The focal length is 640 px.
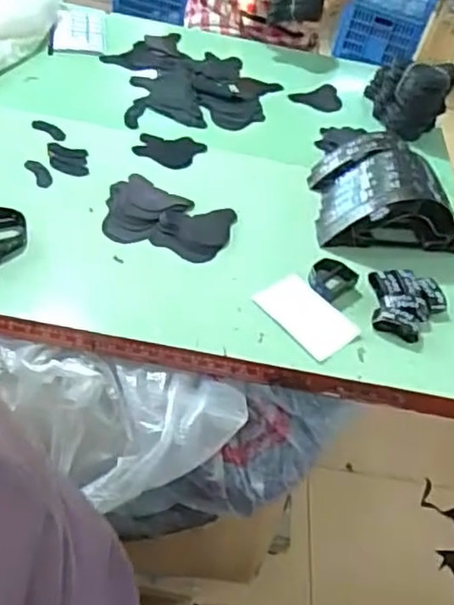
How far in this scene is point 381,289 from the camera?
110.0cm

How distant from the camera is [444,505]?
1708 mm

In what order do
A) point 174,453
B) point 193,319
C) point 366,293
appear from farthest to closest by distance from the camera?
point 366,293, point 193,319, point 174,453

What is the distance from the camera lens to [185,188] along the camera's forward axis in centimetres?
118.4

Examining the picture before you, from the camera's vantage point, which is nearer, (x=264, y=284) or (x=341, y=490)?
(x=264, y=284)

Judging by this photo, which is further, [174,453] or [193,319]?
[193,319]

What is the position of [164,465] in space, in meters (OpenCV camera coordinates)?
(-0.087, 0.228, 0.905)

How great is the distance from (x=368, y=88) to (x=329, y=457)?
0.93m

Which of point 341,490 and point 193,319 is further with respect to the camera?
point 341,490

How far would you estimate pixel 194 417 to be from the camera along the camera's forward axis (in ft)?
3.07

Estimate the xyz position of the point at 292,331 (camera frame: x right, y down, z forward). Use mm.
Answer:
(102, 46, 1016)

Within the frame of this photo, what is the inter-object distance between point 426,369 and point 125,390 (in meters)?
0.47

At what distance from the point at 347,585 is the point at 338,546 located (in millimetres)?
102

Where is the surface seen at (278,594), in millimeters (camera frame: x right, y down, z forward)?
(114, 651, 1463)

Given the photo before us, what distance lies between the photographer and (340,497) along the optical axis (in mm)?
1695

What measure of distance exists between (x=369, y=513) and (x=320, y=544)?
0.16 metres

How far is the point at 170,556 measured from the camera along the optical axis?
129.1 cm

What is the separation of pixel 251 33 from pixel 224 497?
1.16m

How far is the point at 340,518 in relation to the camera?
1674mm

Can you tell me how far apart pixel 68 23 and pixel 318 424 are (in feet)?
3.36

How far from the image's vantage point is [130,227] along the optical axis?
1084 mm

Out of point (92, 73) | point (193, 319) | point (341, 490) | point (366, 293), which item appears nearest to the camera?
point (193, 319)

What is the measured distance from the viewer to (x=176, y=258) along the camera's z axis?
3.522ft
